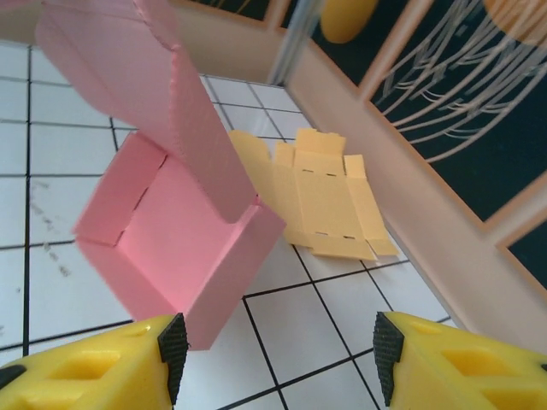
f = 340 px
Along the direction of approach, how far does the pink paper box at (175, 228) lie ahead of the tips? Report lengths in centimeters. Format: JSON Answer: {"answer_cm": 15.5}
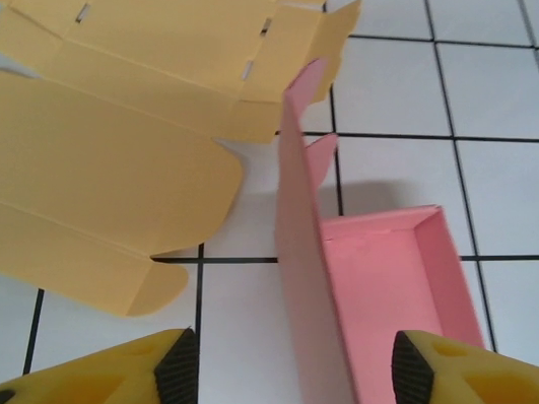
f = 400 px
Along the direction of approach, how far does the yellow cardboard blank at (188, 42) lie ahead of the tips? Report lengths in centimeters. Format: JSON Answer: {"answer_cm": 28.3}
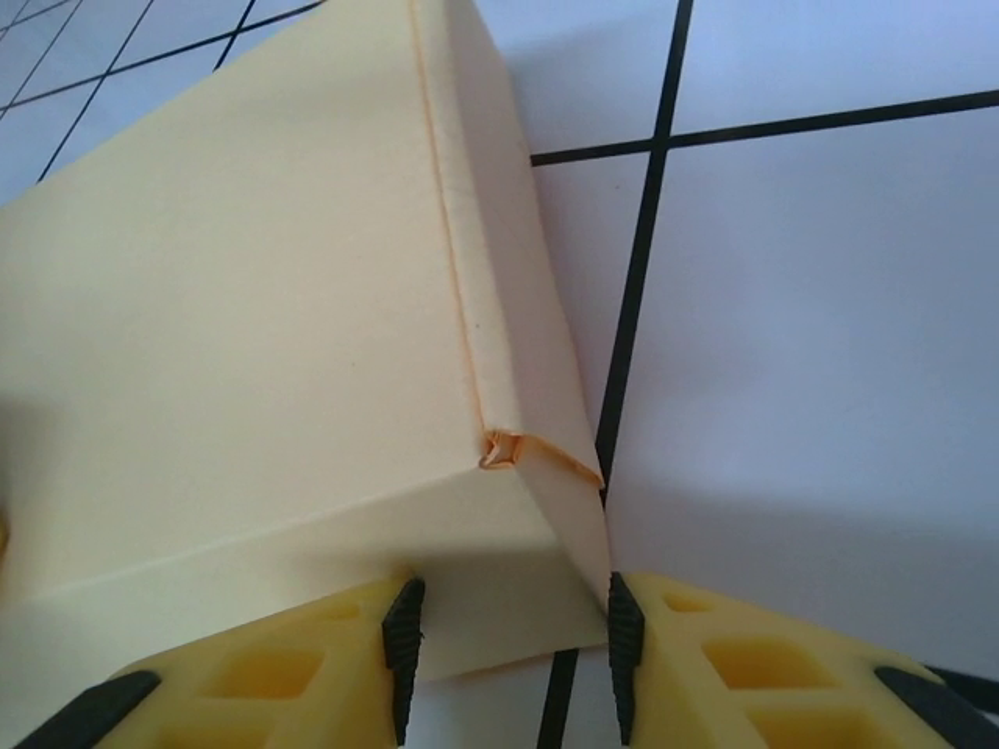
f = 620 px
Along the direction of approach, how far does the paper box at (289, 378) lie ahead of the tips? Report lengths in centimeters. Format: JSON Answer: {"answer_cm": 1.6}
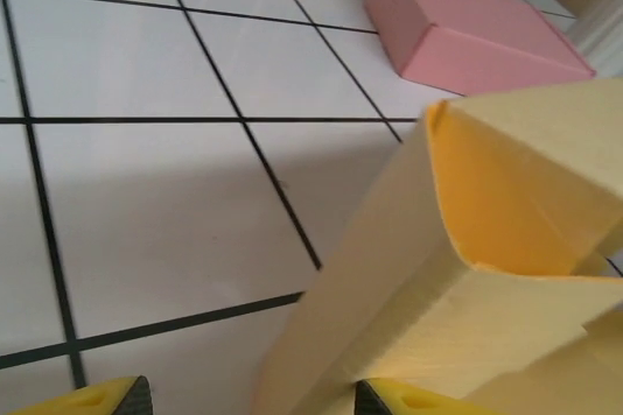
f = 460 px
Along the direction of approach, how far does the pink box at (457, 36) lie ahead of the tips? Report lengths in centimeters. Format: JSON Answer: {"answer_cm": 26.1}
